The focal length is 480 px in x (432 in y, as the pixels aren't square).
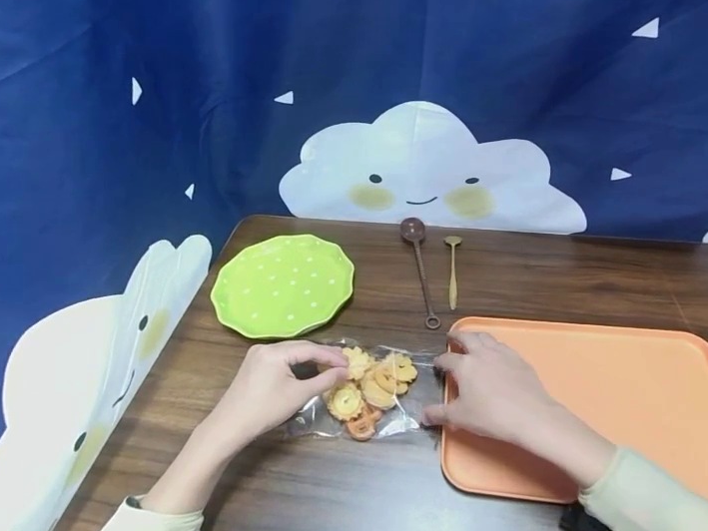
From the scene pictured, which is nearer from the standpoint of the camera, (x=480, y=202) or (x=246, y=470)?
(x=246, y=470)

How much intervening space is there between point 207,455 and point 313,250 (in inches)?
14.31

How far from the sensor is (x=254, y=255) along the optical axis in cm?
74.7

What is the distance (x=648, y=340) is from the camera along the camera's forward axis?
0.537m

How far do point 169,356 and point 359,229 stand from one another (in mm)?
342

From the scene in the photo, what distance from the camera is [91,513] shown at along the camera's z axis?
0.532 metres

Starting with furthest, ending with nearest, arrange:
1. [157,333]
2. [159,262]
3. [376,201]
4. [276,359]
[376,201] → [157,333] → [159,262] → [276,359]

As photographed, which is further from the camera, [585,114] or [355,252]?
[355,252]

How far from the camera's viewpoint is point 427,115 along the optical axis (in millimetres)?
576

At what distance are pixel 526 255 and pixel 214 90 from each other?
19.58 inches

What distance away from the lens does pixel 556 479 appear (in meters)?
0.474

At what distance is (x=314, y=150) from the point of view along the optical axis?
0.676 m

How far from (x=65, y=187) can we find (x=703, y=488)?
0.618m

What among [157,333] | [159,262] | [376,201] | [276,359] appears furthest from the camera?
[376,201]

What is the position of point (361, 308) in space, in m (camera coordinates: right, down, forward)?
(0.011, 0.064, 0.660)

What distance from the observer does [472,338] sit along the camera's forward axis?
52.1 centimetres

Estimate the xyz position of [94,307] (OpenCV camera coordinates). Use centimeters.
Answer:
(-23.6, 4.1, 46.5)

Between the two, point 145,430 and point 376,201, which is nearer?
point 145,430

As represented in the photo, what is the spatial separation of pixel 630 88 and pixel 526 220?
25.5 centimetres

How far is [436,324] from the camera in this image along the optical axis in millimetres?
629

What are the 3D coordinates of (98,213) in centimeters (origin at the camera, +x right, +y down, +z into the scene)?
(-22.0, -5.2, 43.1)

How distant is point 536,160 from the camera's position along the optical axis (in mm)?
593

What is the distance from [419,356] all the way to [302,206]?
342 mm
